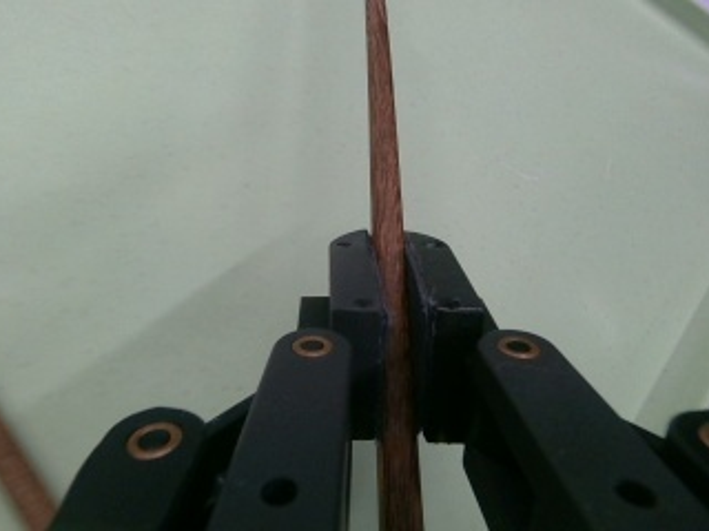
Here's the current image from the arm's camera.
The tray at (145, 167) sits 0.14 m from the camera.
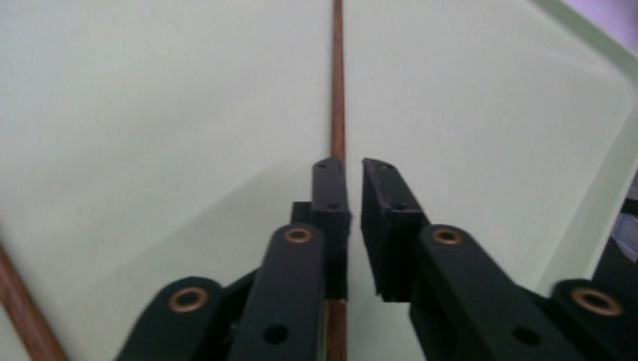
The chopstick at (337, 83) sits 0.16 m from the camera.
